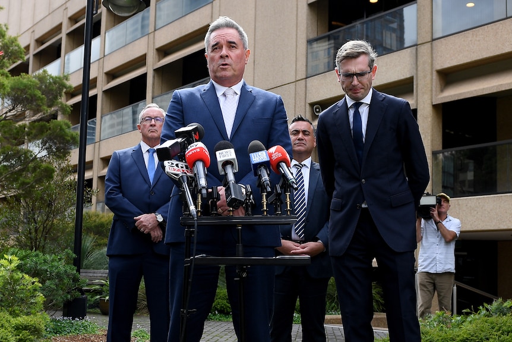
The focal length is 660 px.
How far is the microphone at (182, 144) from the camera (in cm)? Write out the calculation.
Edges: (160, 161), (200, 124)
Real span parallel to the image plane ~ 28.5 cm
Span in the image = sqrt((200 - 160)**2 + (161 - 124)**2) = 54 px
Distance = focal length * real span / span in the image = 660 * 28.5 / 54 = 348.3 cm
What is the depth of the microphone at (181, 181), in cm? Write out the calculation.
Edges: (164, 161), (197, 216)
Real span parallel to the image plane ~ 32.6 cm
Span in the image = sqrt((197 - 164)**2 + (216 - 161)**2) = 64 px
Distance = focal length * real span / span in the image = 660 * 32.6 / 64 = 336.2 cm
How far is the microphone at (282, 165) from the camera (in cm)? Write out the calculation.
Edges: (281, 146), (292, 188)
Real span parallel to the image plane ~ 22.7 cm
Span in the image = sqrt((292 - 281)**2 + (188 - 146)**2) = 43 px
Distance = focal length * real span / span in the image = 660 * 22.7 / 43 = 348.4 cm
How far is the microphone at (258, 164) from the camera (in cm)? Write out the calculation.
Edges: (255, 140), (267, 193)
Real span parallel to the image plane ~ 28.2 cm
Span in the image = sqrt((267 - 255)**2 + (193 - 140)**2) = 54 px
Distance = focal length * real span / span in the image = 660 * 28.2 / 54 = 344.7 cm
